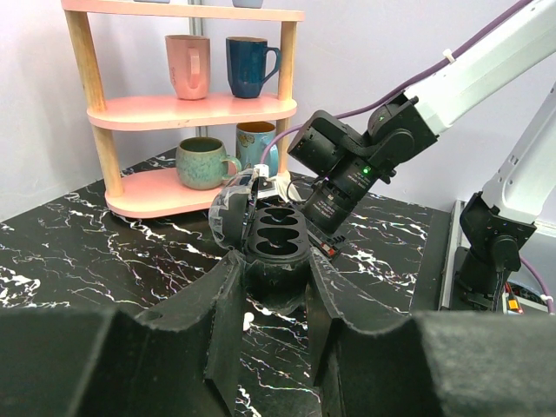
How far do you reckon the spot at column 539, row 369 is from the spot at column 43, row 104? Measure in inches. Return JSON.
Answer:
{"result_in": 30.7}
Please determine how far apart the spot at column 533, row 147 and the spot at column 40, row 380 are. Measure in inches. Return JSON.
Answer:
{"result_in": 19.8}
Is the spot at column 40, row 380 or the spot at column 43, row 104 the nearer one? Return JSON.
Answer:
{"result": "spot at column 40, row 380"}
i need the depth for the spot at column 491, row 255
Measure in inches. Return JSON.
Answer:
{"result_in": 18.1}
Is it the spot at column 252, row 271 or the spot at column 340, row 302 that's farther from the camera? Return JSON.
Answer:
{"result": "spot at column 252, row 271"}
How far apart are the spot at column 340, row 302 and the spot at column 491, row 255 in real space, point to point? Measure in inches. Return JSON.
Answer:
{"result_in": 18.3}
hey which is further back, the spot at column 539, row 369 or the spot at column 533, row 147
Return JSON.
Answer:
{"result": "spot at column 533, row 147"}
